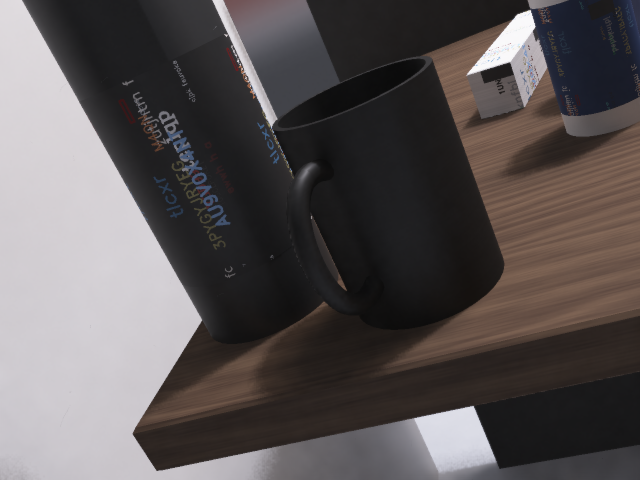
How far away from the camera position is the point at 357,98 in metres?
0.351

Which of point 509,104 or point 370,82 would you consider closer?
point 370,82

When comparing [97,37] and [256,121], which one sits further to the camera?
[256,121]

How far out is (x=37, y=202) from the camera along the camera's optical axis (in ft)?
1.705

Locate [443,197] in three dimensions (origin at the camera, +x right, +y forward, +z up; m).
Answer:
(0.055, 0.296, 0.019)

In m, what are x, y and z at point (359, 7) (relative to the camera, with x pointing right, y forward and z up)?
(0.057, 0.960, 0.337)

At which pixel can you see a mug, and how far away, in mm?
(388, 199), 290 mm

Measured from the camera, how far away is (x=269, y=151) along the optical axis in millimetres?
360

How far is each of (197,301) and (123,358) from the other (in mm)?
214

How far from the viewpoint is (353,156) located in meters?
0.284

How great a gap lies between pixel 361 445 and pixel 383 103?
2.671 ft

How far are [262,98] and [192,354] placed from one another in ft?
2.343

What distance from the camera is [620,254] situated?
300 millimetres

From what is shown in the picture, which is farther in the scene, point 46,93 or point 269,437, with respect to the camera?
point 46,93

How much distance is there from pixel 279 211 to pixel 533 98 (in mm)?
305

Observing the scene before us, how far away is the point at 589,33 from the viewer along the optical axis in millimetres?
405

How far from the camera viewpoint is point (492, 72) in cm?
54.4

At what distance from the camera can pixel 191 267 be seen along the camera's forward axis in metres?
0.363
